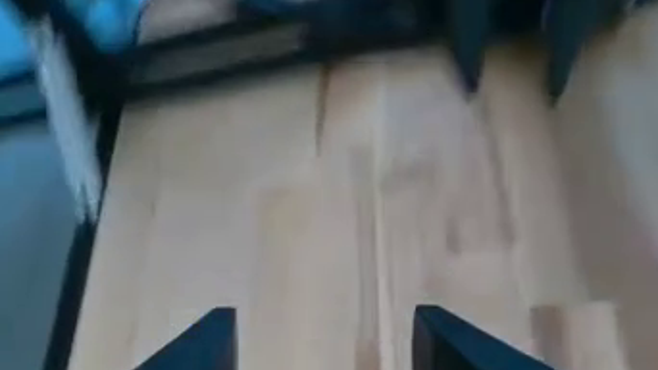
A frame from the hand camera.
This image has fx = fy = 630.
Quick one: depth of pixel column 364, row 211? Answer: About 43.9 cm.
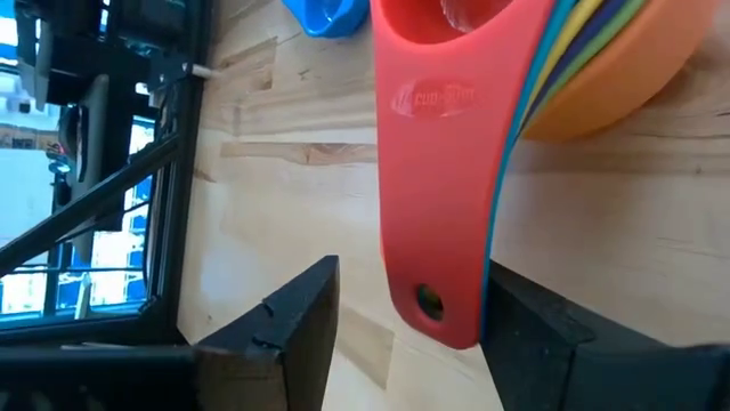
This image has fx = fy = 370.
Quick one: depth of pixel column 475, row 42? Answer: About 7.2 cm.
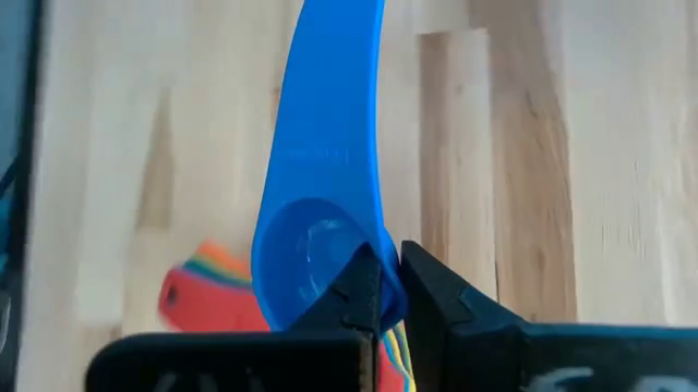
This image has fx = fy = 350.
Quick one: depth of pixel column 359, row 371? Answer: About 3.4 cm.
